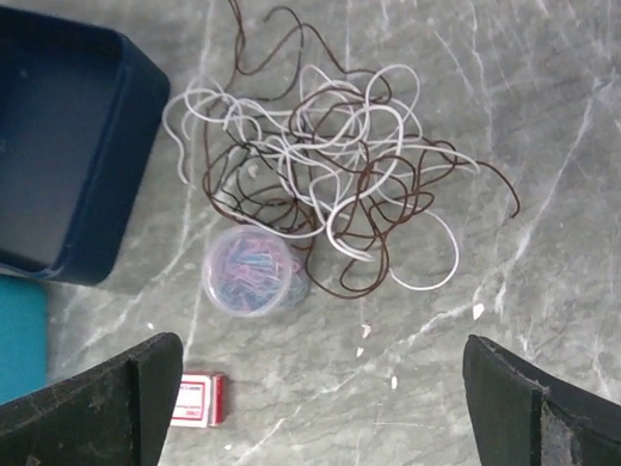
Operator: From the camera's view, which side of the gripper is the small red-and-white card at (200,397) on, left or right?
Robot: left
Operator: Sweeping right in the camera image, does the gripper travel toward or away from the small red-and-white card at (200,397)?
Robot: away from
